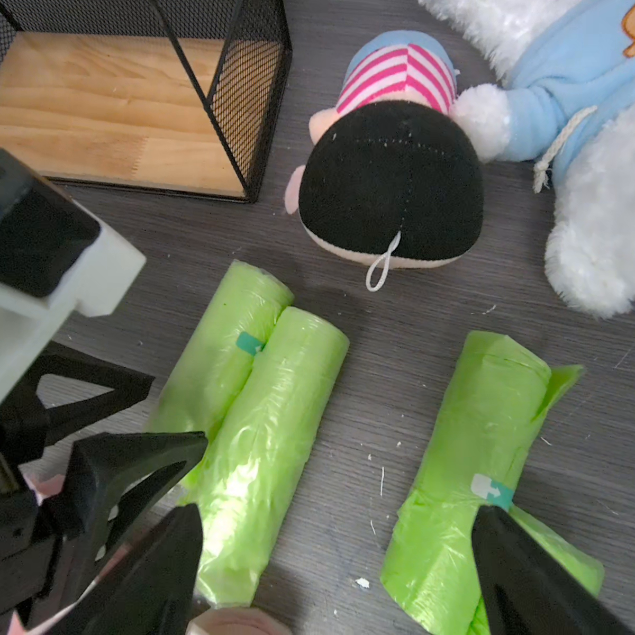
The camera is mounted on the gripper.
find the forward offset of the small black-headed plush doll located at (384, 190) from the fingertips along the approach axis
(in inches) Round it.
5 in
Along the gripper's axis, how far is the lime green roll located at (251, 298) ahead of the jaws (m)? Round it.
0.15 m
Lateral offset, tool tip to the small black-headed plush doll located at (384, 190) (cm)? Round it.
2 cm to the right
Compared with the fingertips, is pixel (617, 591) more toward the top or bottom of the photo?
bottom
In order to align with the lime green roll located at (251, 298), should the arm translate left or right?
left
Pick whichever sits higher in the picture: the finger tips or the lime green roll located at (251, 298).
the lime green roll located at (251, 298)
